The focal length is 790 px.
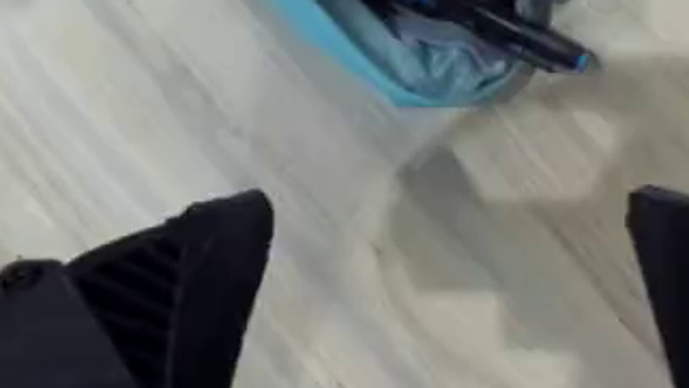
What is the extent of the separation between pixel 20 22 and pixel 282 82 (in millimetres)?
149

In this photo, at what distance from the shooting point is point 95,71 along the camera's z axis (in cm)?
43.1

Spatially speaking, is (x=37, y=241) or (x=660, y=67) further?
(x=37, y=241)

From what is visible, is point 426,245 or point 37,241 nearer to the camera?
point 426,245

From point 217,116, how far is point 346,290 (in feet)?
0.366

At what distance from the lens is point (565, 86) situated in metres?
0.361

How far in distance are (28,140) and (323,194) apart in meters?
0.167

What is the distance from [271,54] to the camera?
401mm

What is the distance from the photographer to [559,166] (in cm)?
36.8

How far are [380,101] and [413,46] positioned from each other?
0.070m

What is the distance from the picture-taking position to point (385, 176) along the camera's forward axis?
394 mm

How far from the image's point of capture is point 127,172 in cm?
43.5

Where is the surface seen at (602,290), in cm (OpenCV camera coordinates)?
(12.5, 4.7, 37.2)

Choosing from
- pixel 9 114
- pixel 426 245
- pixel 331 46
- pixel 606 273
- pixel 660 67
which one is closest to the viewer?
pixel 331 46

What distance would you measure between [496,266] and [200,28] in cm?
19.3

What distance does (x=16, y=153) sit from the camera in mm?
453

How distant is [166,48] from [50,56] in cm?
6.7

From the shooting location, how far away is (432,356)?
15.87 inches

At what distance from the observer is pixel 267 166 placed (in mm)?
412

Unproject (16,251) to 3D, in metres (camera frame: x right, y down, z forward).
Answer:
(-0.179, 0.031, 0.464)

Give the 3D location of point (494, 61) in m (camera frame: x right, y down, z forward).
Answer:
(0.063, -0.056, 0.320)

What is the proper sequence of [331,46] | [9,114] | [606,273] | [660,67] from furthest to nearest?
[9,114]
[606,273]
[660,67]
[331,46]

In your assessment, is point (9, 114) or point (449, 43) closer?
point (449, 43)
